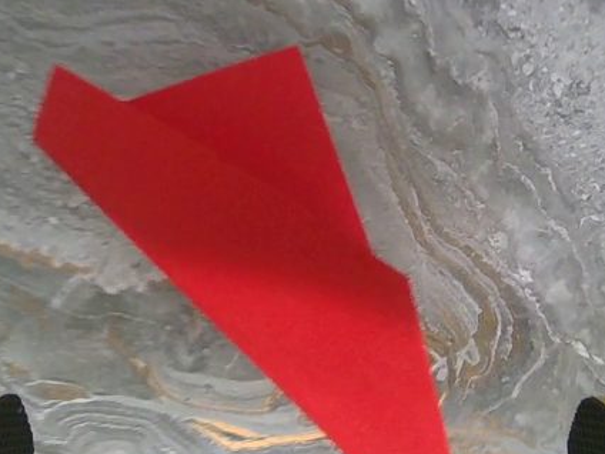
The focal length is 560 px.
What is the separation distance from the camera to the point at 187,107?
16.4 cm

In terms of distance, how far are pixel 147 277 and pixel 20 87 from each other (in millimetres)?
65

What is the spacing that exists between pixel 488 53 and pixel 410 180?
50 mm

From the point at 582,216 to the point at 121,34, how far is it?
16.1cm

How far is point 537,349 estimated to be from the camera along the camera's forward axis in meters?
0.191

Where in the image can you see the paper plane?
[256,289]

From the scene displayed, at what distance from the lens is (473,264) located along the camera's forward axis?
0.607ft

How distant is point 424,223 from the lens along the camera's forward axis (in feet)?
0.594

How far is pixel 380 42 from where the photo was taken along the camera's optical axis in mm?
176

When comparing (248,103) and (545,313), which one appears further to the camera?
(545,313)

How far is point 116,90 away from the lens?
0.160m

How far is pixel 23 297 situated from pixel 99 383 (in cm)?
3.3

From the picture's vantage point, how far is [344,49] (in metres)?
0.174

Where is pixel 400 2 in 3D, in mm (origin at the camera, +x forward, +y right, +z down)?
(177, 31, -71)

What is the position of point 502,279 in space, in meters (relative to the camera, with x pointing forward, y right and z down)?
(0.187, 0.067, 0.017)

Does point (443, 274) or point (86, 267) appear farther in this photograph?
point (443, 274)

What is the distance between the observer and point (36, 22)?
6.11 inches
